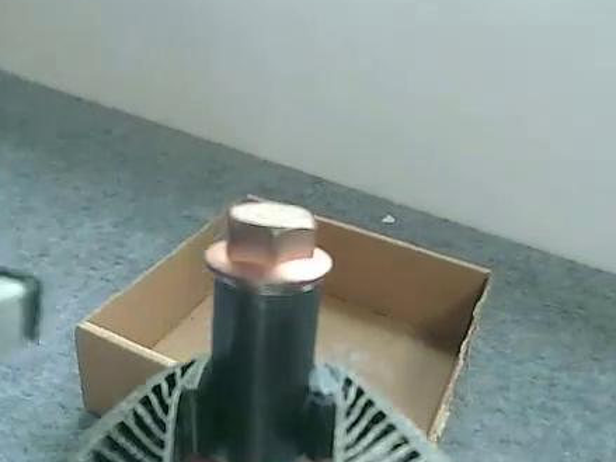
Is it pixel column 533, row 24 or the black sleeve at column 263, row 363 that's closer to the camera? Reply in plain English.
Comparing how far pixel column 533, row 24 and the black sleeve at column 263, row 363 are from the camera, the nearer is the black sleeve at column 263, row 363.
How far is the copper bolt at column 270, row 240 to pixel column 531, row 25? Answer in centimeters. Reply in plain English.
The copper bolt at column 270, row 240 and pixel column 531, row 25 sit about 37.5 centimetres from each other.
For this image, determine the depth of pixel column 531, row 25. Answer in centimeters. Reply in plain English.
Pixel column 531, row 25 appears at a camera distance of 41.6 centimetres.
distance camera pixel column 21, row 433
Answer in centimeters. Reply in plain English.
Measured from the camera, pixel column 21, row 433 is 28.5 centimetres away.
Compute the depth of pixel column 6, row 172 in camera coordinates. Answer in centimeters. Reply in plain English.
The distance between the camera and pixel column 6, row 172 comes out to 50.1 centimetres.
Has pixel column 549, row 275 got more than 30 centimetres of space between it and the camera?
yep
